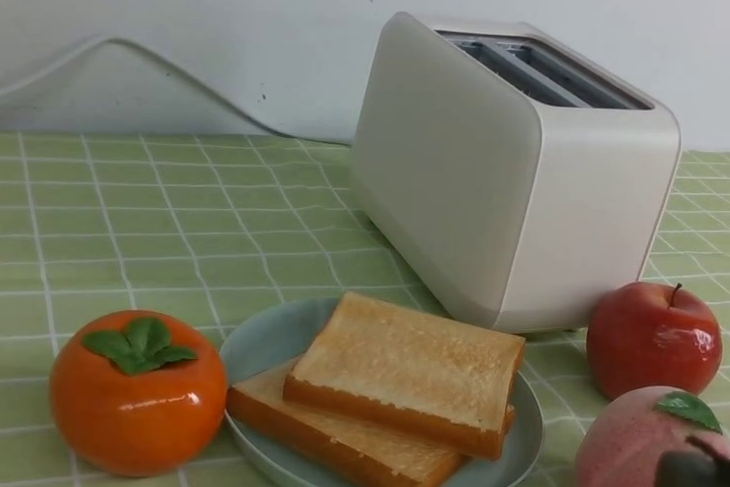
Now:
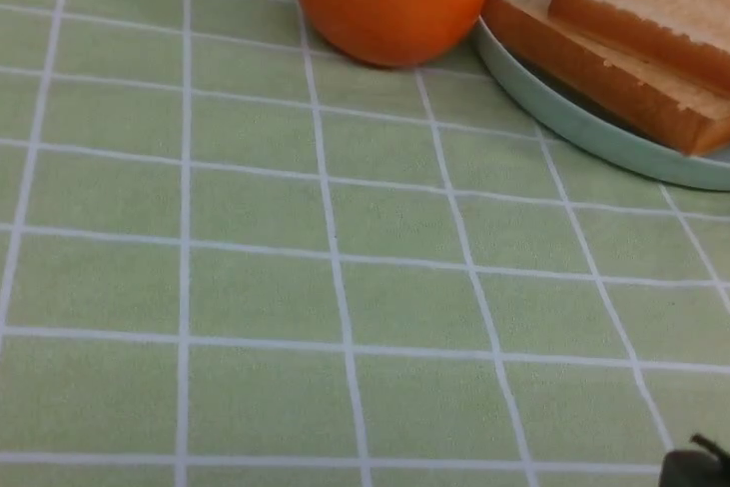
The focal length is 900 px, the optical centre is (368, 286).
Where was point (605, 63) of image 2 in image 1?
[332, 440]
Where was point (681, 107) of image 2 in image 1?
[394, 473]
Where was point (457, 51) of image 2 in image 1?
[211, 444]
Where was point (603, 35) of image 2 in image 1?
[329, 410]
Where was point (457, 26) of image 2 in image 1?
[203, 435]
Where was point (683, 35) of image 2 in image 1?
[390, 404]
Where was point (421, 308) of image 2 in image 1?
out of view
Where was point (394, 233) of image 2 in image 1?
out of view
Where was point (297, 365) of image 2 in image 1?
out of view
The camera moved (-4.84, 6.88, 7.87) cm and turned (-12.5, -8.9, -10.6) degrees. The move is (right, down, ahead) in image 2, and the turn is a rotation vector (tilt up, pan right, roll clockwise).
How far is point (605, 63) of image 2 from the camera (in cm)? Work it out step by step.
Match in image 1: (332, 440)
Lens distortion: small
With the camera's turn undone = (332, 440) rotated by (12.5, 8.9, 10.6) degrees = (462, 247)
Shift in y = 247 − 63 = 184 px
Pixels from centre = 247 − 286 = -39 px
Depth = (focal length × move down − pixels from centre × move ahead) / shift = (900 × 6.88 − (-39) × 7.87) / 184 = (6192 − (-306.93)) / 184 = 6498.93 / 184 = 35.3 cm
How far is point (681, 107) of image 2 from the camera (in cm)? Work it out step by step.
Match in image 1: (394, 473)
Lens distortion: small
With the camera's turn undone = (394, 473) rotated by (12.5, 8.9, 10.6) degrees = (517, 290)
Shift in y = 290 − 107 = 183 px
Pixels from centre = 290 − 286 = 4 px
Depth = (focal length × move down − pixels from centre × move ahead) / shift = (900 × 6.88 − 4 × 7.87) / 183 = (6192 − 31.48) / 183 = 6160.52 / 183 = 33.7 cm
